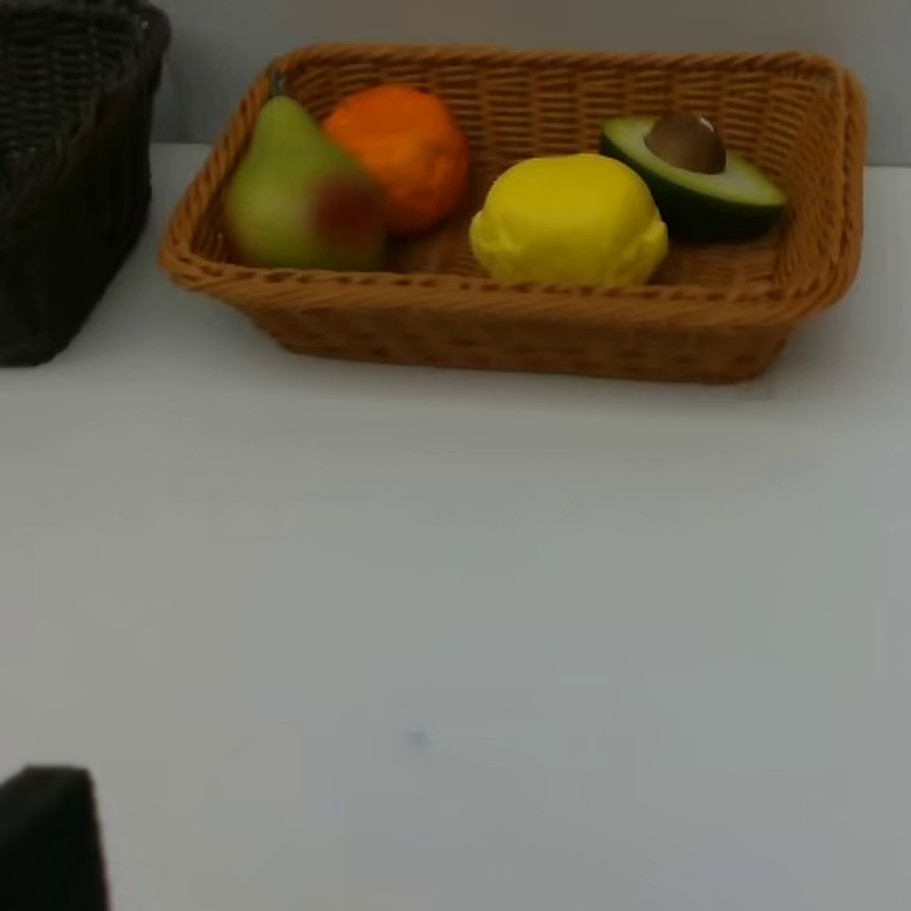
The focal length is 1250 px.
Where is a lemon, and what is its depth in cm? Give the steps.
Position in the image: (570, 219)
Edges: (477, 214), (662, 221)
Size in pixels = sqrt((662 - 477)**2 + (221 - 214)**2) = 185 px
Real size ~ 8.1 cm
Distance from the camera = focal length * real size / size in pixels = 1250 * 8.1 / 185 = 54.7 cm
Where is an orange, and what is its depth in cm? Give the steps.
Position in the image: (398, 129)
Edges: (366, 89), (449, 214)
Size in pixels = sqrt((449 - 366)**2 + (214 - 89)**2) = 150 px
Real size ~ 7.5 cm
Distance from the camera = focal length * real size / size in pixels = 1250 * 7.5 / 150 = 62.5 cm
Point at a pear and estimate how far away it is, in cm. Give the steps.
Position in the image: (302, 202)
Edges: (232, 180), (377, 185)
Size in pixels = sqrt((377 - 232)**2 + (185 - 180)**2) = 145 px
Real size ~ 6.2 cm
Distance from the camera = focal length * real size / size in pixels = 1250 * 6.2 / 145 = 53.4 cm
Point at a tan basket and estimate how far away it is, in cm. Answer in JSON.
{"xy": [718, 313], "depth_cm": 48.7}
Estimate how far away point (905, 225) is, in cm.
62.6
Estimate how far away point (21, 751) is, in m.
0.44
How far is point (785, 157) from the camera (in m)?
0.62
